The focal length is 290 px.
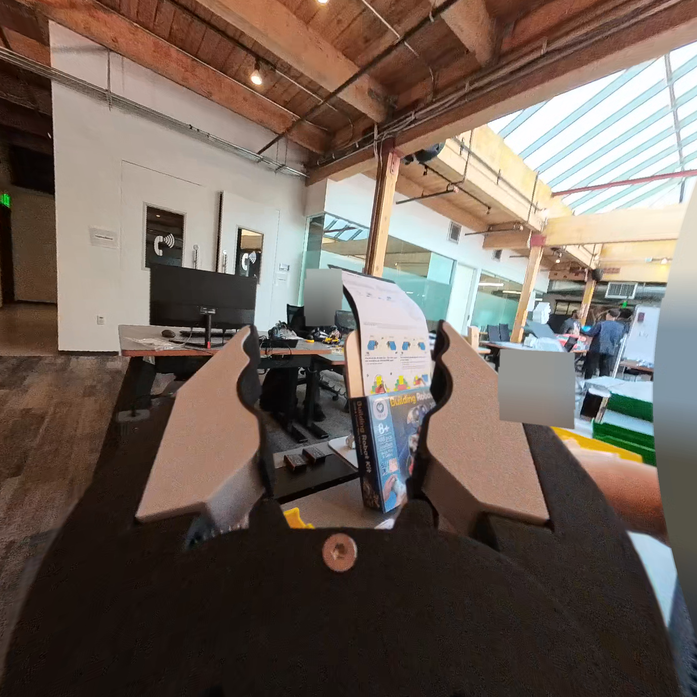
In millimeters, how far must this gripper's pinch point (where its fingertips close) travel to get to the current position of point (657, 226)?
6922

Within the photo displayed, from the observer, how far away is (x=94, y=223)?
3.422 m

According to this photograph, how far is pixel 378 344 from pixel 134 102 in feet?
14.486

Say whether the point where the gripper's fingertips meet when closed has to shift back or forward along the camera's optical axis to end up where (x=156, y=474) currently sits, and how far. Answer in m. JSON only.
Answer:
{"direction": "back", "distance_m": 0.086}

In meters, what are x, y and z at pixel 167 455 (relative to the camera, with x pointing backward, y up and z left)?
(-0.071, -0.026, 0.044)

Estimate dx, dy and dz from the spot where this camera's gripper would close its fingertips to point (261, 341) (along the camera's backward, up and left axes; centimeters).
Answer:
(-164.5, 3.1, 53.6)

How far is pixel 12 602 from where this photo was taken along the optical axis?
95.8 cm

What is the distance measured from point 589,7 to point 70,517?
343.5cm

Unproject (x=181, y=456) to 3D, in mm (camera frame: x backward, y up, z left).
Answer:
(-71, -26, 41)

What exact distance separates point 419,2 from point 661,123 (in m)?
4.087

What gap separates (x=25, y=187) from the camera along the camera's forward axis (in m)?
4.436

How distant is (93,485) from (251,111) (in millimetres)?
4737

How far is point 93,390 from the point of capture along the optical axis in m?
2.679

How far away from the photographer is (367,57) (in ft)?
9.326

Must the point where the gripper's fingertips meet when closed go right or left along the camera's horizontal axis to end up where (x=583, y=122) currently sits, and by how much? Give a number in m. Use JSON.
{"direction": "right", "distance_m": 3.509}

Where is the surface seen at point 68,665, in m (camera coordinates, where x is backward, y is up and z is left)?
(-0.041, -0.044, 0.039)

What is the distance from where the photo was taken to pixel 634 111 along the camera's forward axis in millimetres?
3910

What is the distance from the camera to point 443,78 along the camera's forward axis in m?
2.857

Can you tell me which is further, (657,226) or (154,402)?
(657,226)

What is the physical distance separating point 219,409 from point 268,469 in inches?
0.91

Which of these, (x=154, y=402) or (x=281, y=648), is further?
(x=154, y=402)

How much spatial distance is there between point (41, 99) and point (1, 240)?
7.482 feet

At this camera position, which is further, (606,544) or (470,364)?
(470,364)

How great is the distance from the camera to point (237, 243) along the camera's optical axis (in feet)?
14.392

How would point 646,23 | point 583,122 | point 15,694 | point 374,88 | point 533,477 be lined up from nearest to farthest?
1. point 15,694
2. point 533,477
3. point 646,23
4. point 374,88
5. point 583,122

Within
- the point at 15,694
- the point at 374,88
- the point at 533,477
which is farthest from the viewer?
the point at 374,88

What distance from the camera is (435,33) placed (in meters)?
2.507
